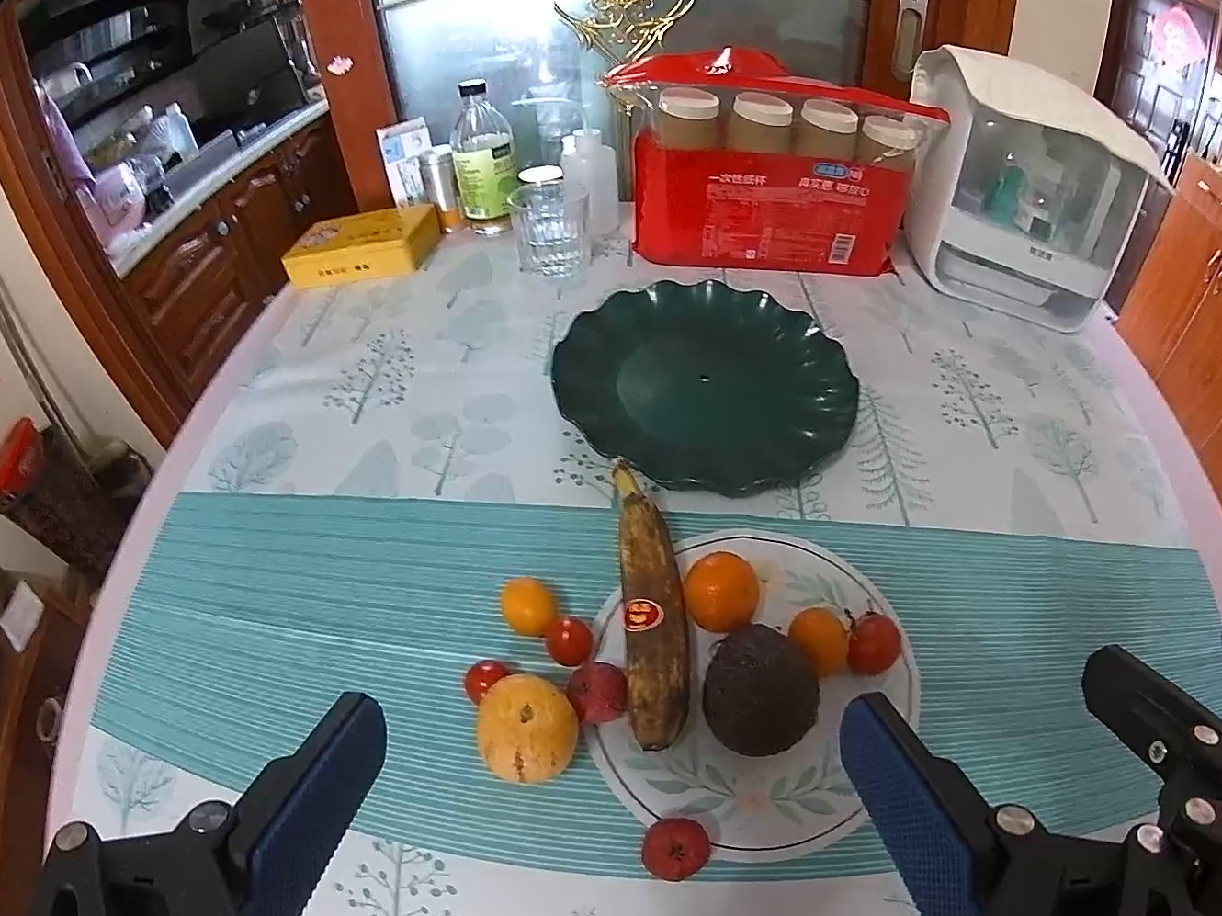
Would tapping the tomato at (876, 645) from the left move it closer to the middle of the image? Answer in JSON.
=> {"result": "no"}
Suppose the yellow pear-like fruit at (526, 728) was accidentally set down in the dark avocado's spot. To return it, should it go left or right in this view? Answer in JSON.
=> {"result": "left"}
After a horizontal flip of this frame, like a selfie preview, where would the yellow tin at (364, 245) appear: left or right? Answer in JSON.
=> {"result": "right"}
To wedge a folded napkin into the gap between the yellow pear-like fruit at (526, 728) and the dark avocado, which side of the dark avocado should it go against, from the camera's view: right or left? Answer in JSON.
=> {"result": "left"}
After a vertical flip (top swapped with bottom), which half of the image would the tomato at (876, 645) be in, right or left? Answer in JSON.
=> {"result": "right"}
